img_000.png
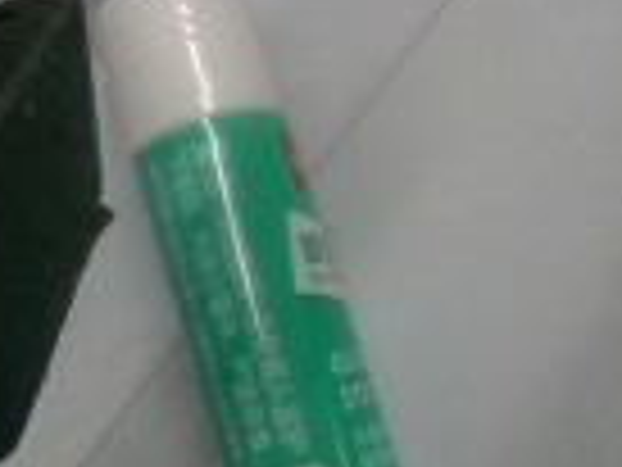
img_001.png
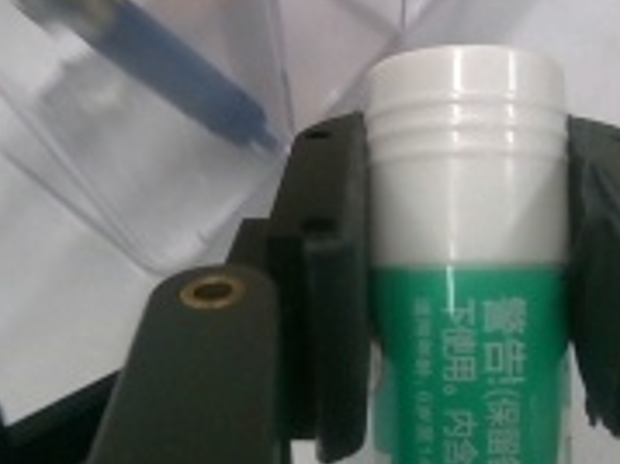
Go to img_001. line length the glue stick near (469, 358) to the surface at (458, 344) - 0.2 centimeters.
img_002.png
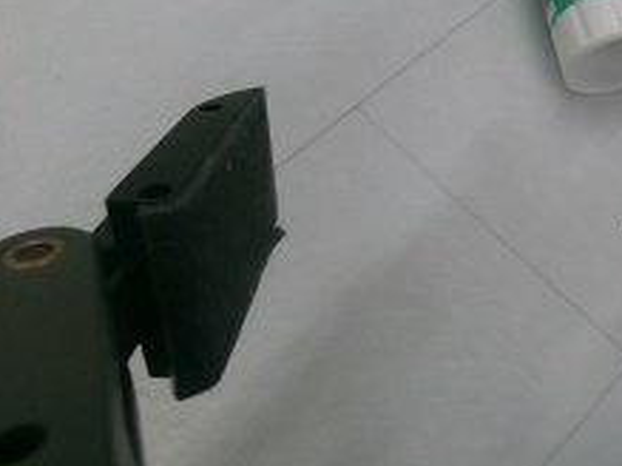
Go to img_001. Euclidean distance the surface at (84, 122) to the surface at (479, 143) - 6.1 centimeters.
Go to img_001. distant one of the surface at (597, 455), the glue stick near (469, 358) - The surface at (597, 455).
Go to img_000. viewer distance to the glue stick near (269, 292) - 13.9 centimeters.
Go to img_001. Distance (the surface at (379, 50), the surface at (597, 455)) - 10.9 centimeters.
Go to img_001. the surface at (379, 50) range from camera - 19.0 centimeters.
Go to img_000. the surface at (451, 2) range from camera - 17.9 centimeters.
